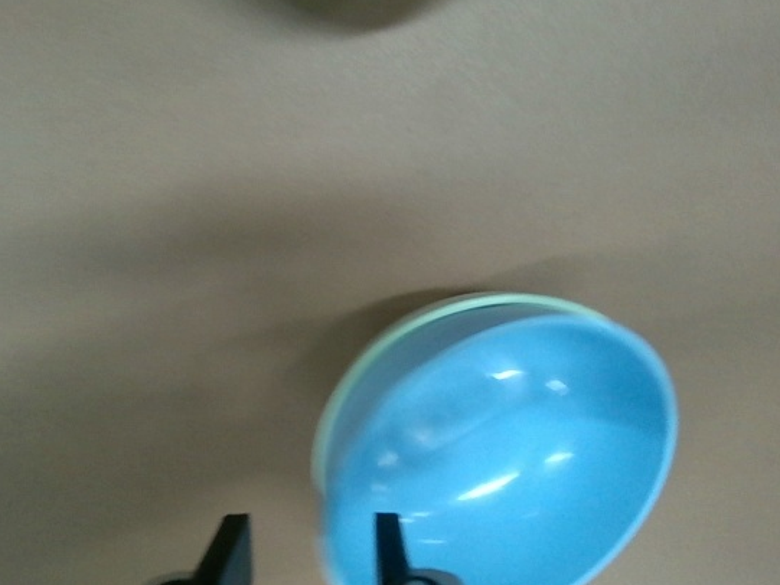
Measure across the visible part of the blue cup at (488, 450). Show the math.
True span ≈ 13.9 cm
Endpoints: (314, 472), (677, 427)
Span in the image = √((677 − 314)² + (472 − 427)²) = 366 px
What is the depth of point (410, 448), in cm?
24.4
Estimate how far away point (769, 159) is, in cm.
22.4
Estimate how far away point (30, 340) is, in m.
0.246
